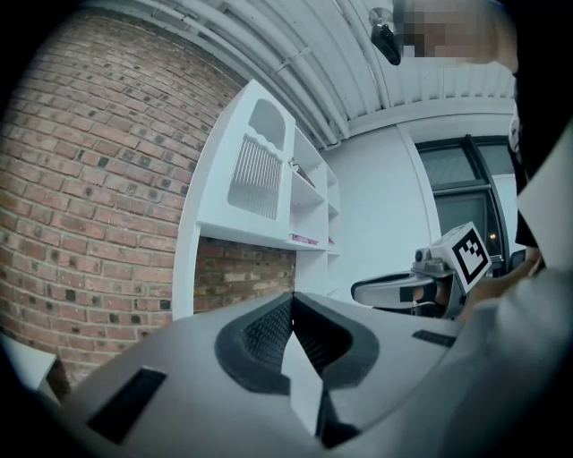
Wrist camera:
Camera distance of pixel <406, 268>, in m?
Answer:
0.906
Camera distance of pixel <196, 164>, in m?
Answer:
0.514
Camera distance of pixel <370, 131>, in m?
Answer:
1.306
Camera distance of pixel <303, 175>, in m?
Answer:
0.643
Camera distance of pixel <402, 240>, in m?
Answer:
0.975
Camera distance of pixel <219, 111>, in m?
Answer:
0.592
